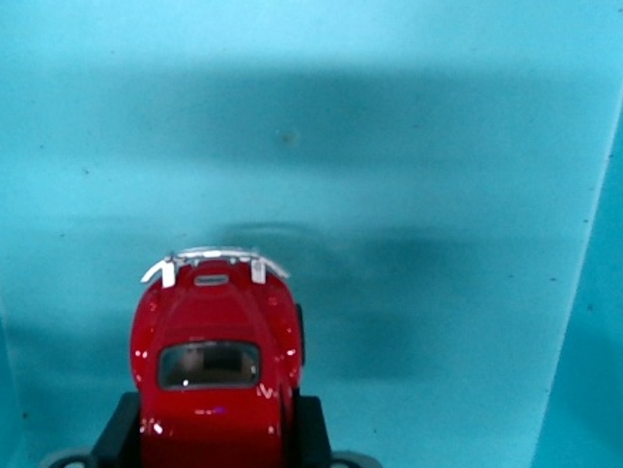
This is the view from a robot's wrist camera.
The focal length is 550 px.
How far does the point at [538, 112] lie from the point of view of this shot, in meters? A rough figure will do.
0.19 m
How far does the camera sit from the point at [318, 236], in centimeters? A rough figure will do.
20 cm
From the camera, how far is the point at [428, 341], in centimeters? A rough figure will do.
22 cm
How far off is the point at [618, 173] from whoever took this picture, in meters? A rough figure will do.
0.19 m
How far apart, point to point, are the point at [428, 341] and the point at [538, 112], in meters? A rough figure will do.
0.09 m
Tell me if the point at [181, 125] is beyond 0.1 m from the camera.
Yes
